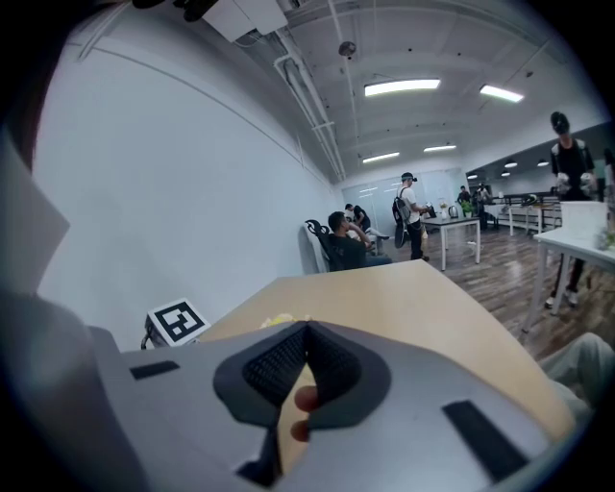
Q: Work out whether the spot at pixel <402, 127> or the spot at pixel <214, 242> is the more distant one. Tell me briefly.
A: The spot at pixel <402, 127> sits farther back.
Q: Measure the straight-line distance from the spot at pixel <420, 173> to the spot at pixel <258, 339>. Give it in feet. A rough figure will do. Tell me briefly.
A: My estimate is 18 ft.
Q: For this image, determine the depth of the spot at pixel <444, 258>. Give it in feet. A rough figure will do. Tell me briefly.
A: The spot at pixel <444, 258> sits about 6 ft away.
